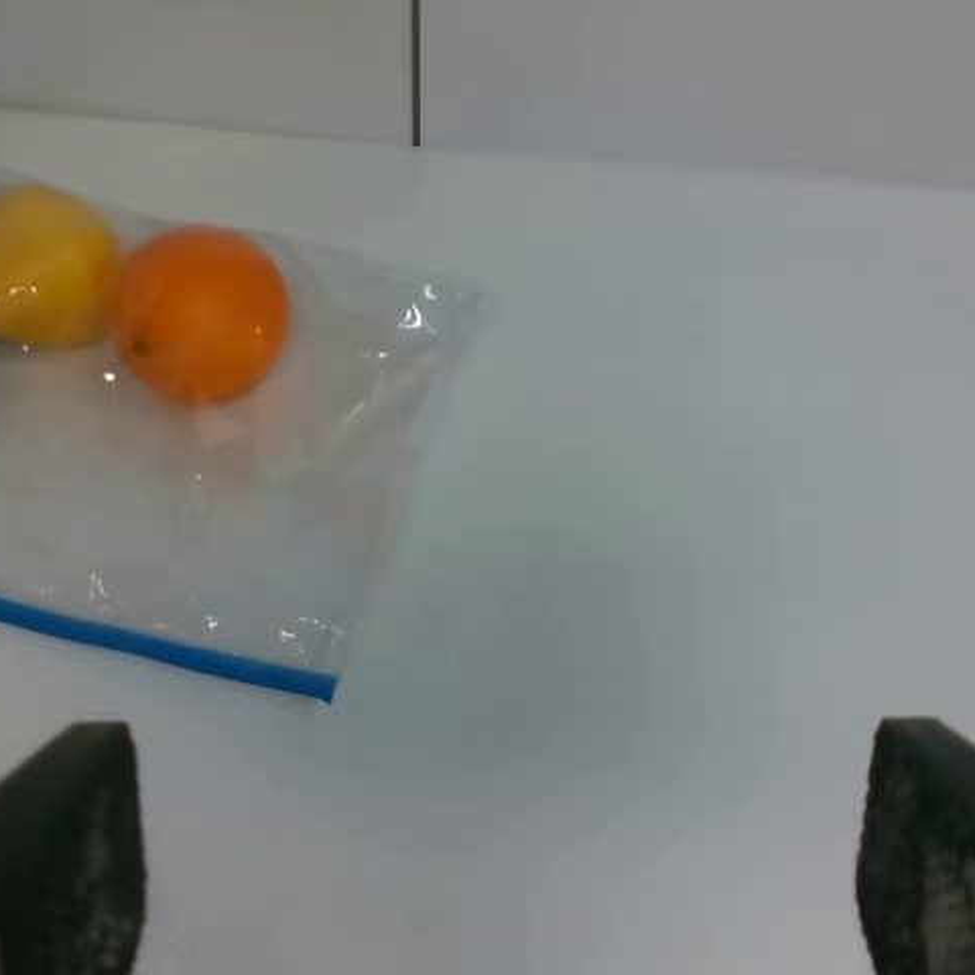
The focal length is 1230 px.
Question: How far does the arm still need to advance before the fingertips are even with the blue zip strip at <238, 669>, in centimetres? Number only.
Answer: 28.5

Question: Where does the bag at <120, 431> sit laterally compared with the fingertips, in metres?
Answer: left 0.136

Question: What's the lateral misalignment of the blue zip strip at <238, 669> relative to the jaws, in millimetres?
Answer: left 74

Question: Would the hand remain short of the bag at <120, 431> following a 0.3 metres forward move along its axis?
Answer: yes

